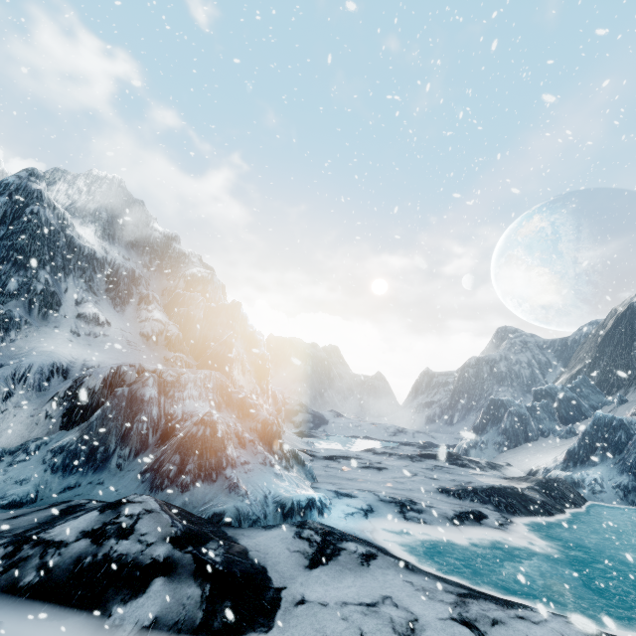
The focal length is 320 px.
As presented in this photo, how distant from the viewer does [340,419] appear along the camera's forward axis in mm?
65562

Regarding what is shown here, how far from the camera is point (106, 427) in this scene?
40.9 feet

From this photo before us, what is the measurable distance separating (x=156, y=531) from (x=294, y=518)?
5090 millimetres

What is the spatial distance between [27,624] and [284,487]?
27.3 ft

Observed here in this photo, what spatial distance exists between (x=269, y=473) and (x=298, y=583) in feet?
23.4

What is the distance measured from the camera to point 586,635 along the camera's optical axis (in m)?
5.96

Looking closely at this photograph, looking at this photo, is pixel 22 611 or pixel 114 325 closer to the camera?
pixel 22 611

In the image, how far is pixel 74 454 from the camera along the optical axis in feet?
38.1

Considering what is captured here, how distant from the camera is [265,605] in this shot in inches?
239

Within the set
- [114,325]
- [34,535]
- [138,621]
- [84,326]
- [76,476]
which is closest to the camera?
[138,621]

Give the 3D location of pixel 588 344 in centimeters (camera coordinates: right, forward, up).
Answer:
(4266, 5009, -415)

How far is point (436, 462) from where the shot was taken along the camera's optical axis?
1073 inches

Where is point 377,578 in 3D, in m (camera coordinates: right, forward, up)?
(1.36, 7.29, -5.98)

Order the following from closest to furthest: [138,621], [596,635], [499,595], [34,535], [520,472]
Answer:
[138,621] → [596,635] → [34,535] → [499,595] → [520,472]

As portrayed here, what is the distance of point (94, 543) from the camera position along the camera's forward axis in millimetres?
6812

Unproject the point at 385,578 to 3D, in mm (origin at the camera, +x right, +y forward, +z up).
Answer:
(1549, 7344, -6024)

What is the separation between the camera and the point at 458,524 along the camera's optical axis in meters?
12.8

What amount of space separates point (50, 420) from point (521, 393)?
8470 centimetres

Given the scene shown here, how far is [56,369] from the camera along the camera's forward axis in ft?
51.9

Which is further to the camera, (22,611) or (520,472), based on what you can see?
(520,472)

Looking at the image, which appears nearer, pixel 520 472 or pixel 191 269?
pixel 520 472

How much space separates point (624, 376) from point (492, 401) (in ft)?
54.4

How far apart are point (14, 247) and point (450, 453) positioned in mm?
37404
